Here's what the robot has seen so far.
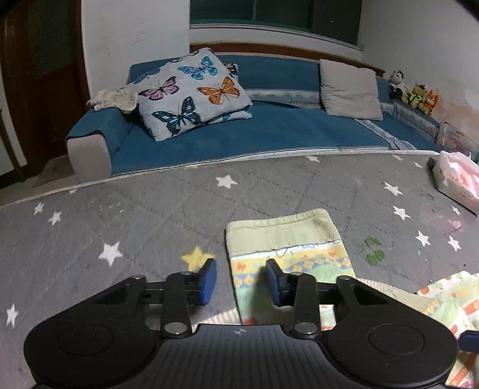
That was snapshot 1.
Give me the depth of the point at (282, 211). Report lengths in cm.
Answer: 22.2 cm
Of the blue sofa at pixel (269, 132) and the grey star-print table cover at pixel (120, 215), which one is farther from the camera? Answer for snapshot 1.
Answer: the blue sofa
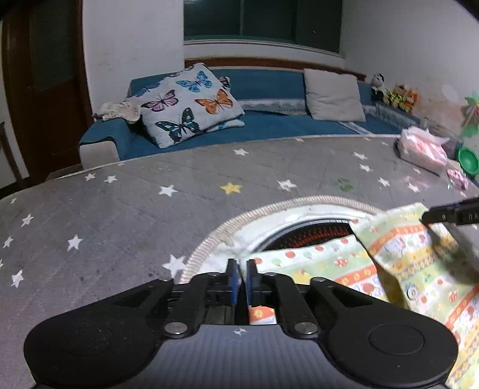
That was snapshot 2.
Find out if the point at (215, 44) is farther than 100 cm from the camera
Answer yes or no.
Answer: yes
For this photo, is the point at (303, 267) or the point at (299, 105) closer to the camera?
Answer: the point at (303, 267)
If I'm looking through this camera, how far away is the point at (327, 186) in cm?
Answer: 29.4 cm
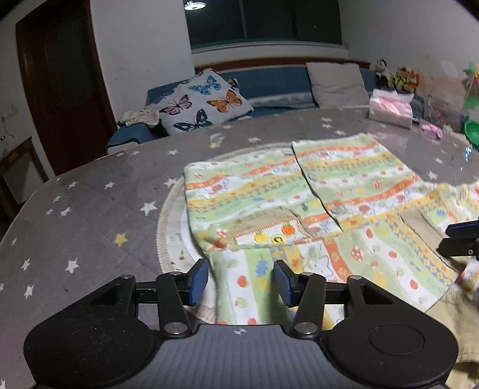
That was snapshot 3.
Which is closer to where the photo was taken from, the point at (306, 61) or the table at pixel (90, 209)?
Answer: the table at pixel (90, 209)
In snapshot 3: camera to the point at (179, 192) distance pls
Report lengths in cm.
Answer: 29.4 cm
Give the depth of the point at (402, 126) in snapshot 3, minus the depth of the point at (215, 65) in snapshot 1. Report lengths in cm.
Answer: -67.9 cm
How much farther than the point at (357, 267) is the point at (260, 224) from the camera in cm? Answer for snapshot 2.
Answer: 4.8 cm
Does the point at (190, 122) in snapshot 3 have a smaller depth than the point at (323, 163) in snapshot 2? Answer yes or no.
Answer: no
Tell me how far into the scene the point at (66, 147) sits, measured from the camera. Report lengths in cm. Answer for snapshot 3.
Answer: 167.3 cm
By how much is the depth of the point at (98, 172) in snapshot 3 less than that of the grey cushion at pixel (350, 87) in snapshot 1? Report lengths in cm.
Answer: 99.1 cm
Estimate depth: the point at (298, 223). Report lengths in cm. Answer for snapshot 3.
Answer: 22.1 cm
